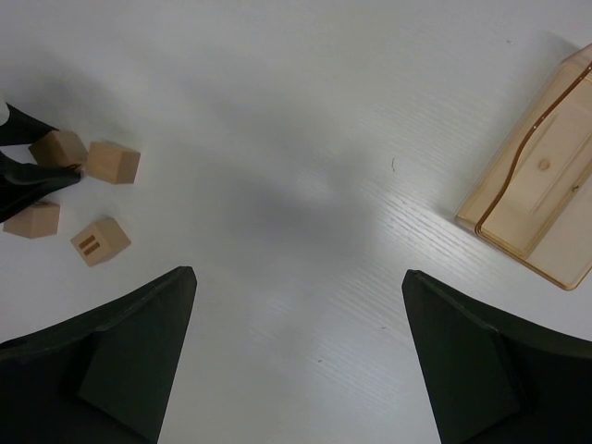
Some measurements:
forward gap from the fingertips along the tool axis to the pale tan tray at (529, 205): 12.7 cm
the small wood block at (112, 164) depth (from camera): 30.6 cm
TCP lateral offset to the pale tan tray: Right 19.3 cm
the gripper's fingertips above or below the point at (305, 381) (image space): Above
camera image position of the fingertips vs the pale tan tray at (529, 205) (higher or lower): Lower
